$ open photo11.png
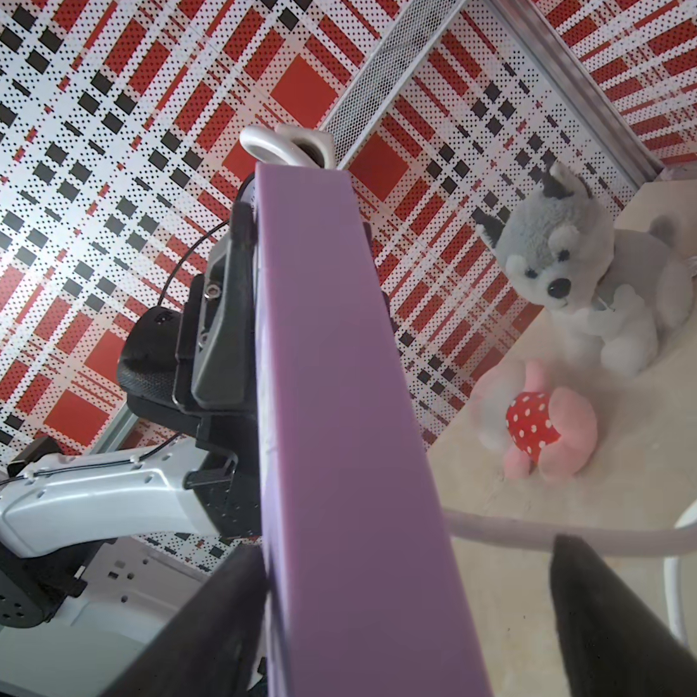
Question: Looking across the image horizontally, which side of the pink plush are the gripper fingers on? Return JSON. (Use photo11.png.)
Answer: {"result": "left"}

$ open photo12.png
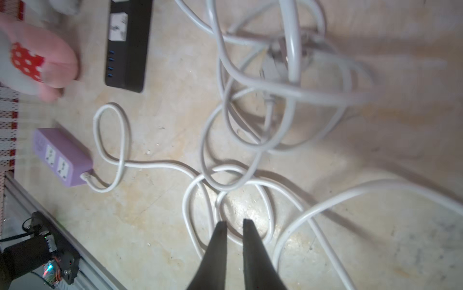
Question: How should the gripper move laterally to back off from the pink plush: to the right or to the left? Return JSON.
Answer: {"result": "right"}

